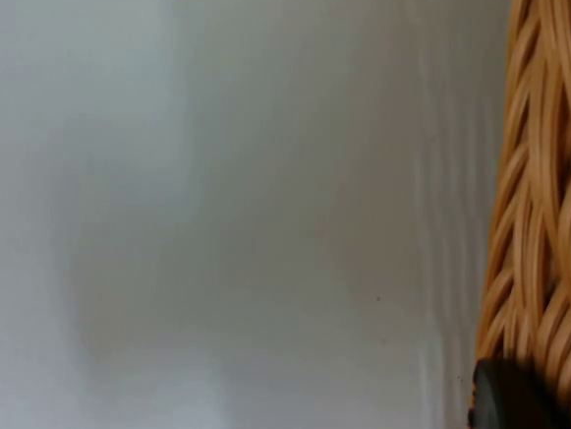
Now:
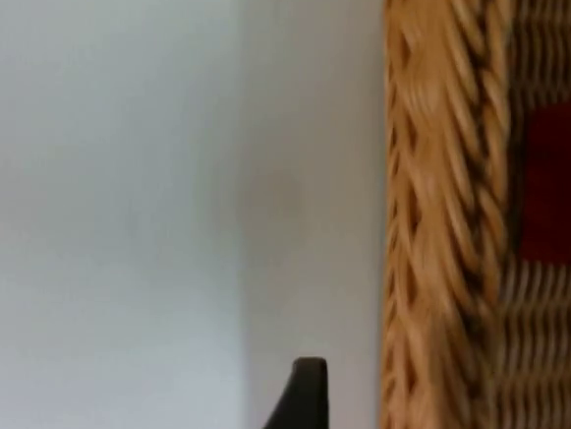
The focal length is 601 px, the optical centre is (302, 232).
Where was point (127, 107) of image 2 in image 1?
[47, 8]
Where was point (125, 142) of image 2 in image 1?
[48, 60]
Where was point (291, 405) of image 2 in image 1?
on the gripper
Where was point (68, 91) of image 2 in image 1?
out of view
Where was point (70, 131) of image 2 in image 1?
out of view
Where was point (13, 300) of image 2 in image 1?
out of view
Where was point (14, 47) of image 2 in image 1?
out of view
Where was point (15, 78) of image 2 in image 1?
out of view
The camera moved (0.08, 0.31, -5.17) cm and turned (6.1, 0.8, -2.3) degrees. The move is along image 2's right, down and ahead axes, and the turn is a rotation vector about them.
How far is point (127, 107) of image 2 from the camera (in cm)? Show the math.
In image 1: (47, 8)
Lens distortion: small
Corrected for the turn = (47, 8) rotated by (-6.1, -0.8, 2.3) degrees = (54, 67)
Shift in x = 54 - 127 = -73 px
Pixels from centre = 54 - 302 = -248 px
Depth = (focal length × move right - pixels from centre × move ahead) / shift = (601 × 0.08 - (-248) × (-5.17)) / (-73) = (48.08 - 1282.16) / (-73) = -1234.08 / (-73) = 16.9 cm
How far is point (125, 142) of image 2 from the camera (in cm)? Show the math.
In image 1: (48, 60)
Lens distortion: small
Corrected for the turn = (48, 60) rotated by (-6.1, -0.8, 2.3) degrees = (50, 117)
Shift in x = 50 - 125 = -75 px
Pixels from centre = 50 - 302 = -252 px
Depth = (focal length × move right - pixels from centre × move ahead) / shift = (601 × 0.08 - (-252) × (-5.17)) / (-75) = (48.08 - 1302.84) / (-75) = -1254.76 / (-75) = 16.7 cm
